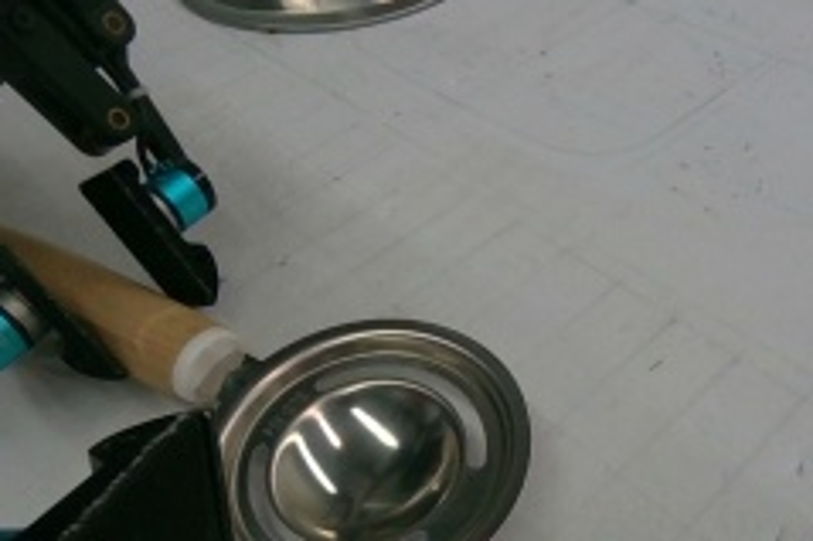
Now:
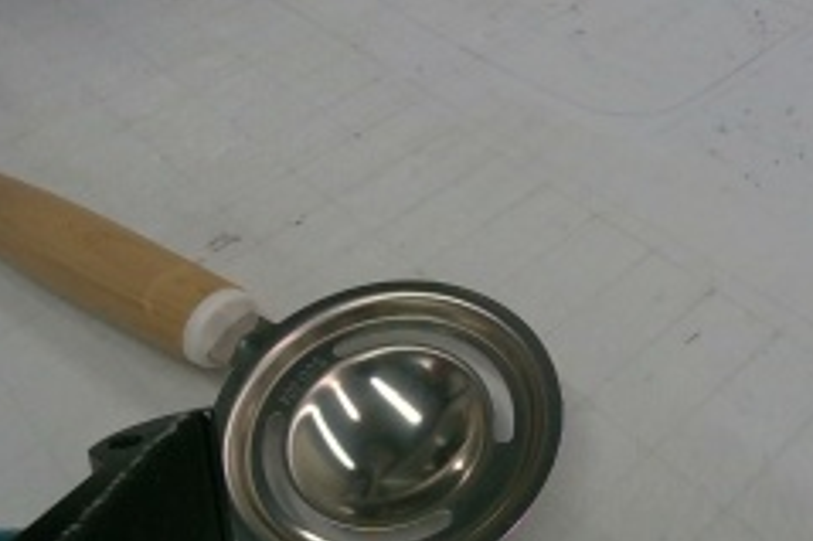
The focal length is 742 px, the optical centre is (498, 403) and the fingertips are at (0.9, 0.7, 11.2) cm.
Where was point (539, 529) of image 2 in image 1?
out of view
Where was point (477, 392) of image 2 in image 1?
[451, 422]
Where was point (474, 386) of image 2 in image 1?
[448, 415]
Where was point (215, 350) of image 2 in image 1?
[203, 386]
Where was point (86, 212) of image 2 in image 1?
[78, 257]
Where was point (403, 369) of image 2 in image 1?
[382, 400]
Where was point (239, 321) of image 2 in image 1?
[226, 359]
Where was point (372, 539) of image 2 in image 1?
out of view
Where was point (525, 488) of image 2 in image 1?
[497, 509]
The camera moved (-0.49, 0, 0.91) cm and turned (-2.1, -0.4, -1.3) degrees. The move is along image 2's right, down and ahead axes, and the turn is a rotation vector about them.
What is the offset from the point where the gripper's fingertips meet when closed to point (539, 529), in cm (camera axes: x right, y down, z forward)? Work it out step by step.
Same point in image 1: out of view, so can't triangulate
Estimated depth ≈ 14.9 cm
Right of the camera = (x - centre x) × depth / focal length = (539 - 498) × 14.9 / 742 = 0.8 cm
Down from the camera = (y - centre y) × depth / focal length = (529 - 403) × 14.9 / 742 = 2.5 cm
From the fingertips = (right, down, depth) - fingertips = (0.8, 2.5, 14.9) - (0.9, 0.7, 11.2) = (-0.1, 1.8, 3.7) cm
Would the fingertips close on that exact spot? no
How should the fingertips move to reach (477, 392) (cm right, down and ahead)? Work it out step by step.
Same point in image 1: (451, 422)
Lens distortion: small
With the camera's turn undone = (451, 422) rotated by (2.1, 0.4, 1.3) degrees = (456, 394)
Shift in x = 456 - 477 = -21 px
Pixels from centre = 456 - 498 = -42 px
Depth = (focal length × move right - pixels from centre × move ahead) / shift = (742 × (-0.49) - (-42) × 0.91) / (-21) = (-363.58 - (-38.22)) / (-21) = -325.36 / (-21) = 15.5 cm
Right of the camera = (x - centre x) × depth / focal length = (477 - 498) × 15.5 / 742 = -0.4 cm
Down from the camera = (y - centre y) × depth / focal length = (392 - 403) × 15.5 / 742 = -0.2 cm
From the fingertips = (right, down, depth) - fingertips = (-0.4, -0.2, 15.5) - (0.9, 0.7, 11.2) = (-1.3, -0.9, 4.3) cm
Would the fingertips close on that exact spot? no
